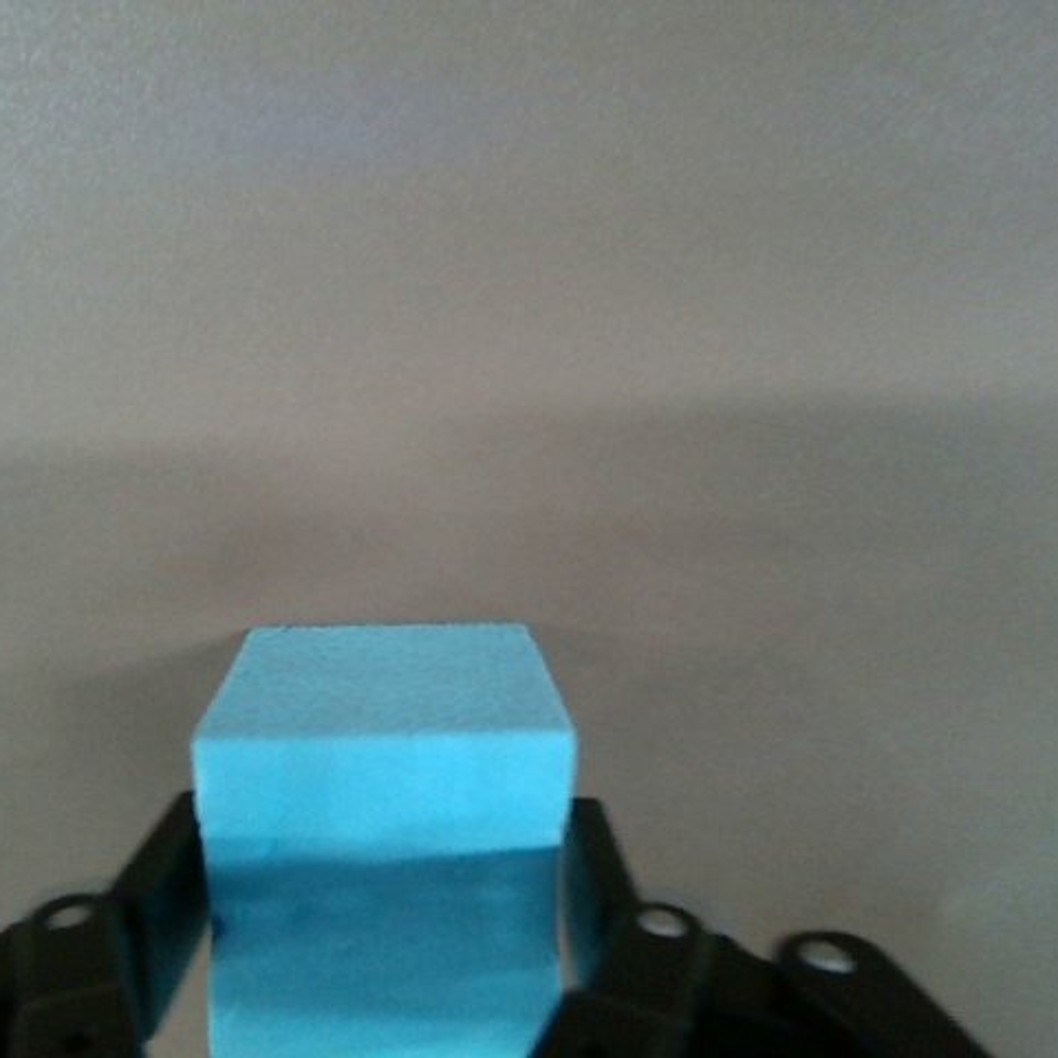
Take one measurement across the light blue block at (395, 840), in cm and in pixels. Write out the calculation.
Actual size ≈ 5.9 cm
Endpoints: (206, 840), (558, 840)
Size in the image = 558 − 206 = 352 px
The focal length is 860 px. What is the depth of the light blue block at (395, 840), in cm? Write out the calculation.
Depth = focal length × actual size / size in the image = 860 × 5.9 / 352 = 14.4 cm
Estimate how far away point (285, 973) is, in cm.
14.8
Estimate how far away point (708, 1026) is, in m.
0.100
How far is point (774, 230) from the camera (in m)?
0.161
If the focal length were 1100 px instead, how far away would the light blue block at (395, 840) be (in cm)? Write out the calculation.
Depth = focal length × actual size / size in the image = 1100 × 5.9 / 352 = 18.4 cm
